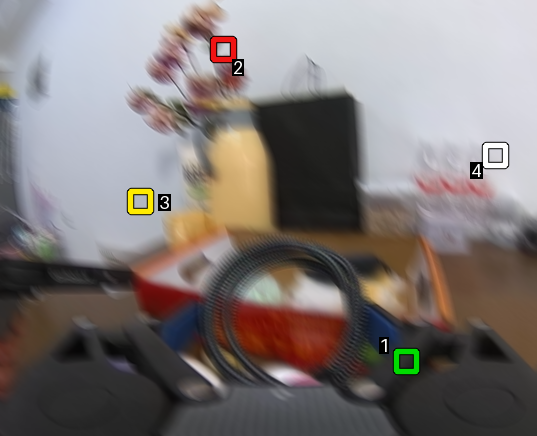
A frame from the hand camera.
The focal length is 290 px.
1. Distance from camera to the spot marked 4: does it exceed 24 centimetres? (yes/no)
yes
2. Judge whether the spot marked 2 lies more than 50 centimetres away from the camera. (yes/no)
yes
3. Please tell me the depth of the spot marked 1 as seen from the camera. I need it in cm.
about 6.2 centimetres
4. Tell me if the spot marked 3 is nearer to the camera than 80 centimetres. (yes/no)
no
